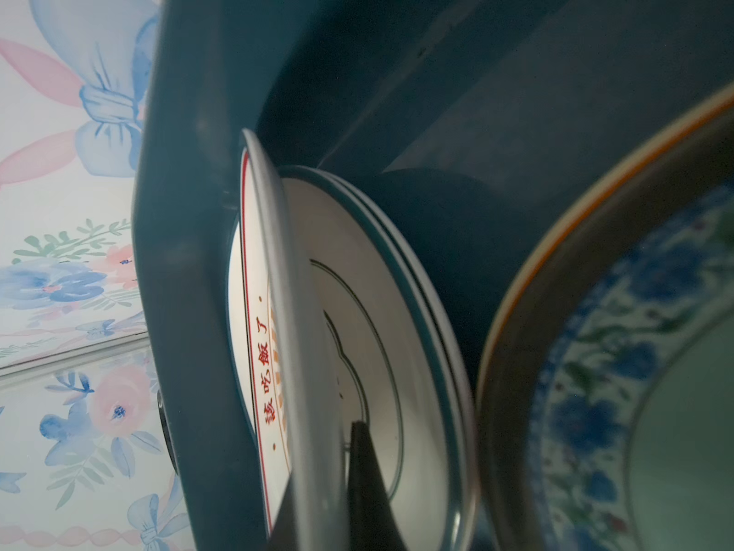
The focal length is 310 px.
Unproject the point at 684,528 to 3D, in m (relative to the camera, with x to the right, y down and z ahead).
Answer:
(0.061, 0.046, 0.071)

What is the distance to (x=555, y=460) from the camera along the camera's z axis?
8.0 centimetres

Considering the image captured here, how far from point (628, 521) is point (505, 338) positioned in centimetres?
4.3

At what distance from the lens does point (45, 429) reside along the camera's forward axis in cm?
54.1

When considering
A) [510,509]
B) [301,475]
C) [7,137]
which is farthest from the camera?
[7,137]

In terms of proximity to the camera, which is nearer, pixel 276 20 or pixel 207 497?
pixel 276 20

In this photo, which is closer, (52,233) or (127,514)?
(52,233)

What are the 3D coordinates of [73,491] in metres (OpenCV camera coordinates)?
(-0.598, 0.415, 0.542)

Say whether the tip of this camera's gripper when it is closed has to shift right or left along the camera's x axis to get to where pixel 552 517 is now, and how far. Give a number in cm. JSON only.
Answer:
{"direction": "right", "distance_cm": 6.0}

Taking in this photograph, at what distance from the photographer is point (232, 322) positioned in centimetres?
18.9

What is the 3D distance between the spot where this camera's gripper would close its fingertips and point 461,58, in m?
0.117

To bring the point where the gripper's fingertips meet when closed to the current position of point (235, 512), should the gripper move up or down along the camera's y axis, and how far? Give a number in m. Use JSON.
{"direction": "down", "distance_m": 0.096}

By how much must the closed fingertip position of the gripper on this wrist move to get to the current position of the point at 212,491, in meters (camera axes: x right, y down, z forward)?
(-0.085, 0.082, 0.095)

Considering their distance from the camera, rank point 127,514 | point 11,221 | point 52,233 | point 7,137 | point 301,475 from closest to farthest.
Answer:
point 301,475
point 7,137
point 11,221
point 52,233
point 127,514

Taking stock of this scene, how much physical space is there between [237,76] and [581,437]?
13.9 centimetres

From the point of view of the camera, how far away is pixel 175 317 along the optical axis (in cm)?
19.8

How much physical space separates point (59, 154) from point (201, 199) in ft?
0.414

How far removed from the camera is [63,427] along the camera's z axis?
560mm

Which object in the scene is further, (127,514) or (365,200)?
(127,514)

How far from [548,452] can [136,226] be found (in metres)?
0.214

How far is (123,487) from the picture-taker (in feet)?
1.955

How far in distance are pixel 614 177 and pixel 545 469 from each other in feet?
0.204

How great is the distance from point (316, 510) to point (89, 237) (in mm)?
357

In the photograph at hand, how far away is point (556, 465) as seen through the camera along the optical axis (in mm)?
80

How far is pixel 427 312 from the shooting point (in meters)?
0.083

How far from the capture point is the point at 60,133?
6.79 inches

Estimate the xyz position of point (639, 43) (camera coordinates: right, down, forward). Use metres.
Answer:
(0.054, -0.044, 0.072)
